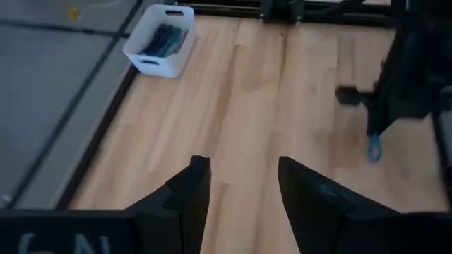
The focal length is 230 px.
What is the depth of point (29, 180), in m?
1.44
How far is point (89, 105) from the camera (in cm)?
168.7
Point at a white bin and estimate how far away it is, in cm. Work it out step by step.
Pixel: (173, 15)
Edges: (134, 27), (190, 49)
Size in pixels = √((190 - 134)² + (49 - 27)²) = 60 px
Actual size ≈ 15.5 cm
Distance from the camera = focal length × actual size / size in pixels = 230 × 15.5 / 60 = 59.4 cm
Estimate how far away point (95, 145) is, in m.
0.54
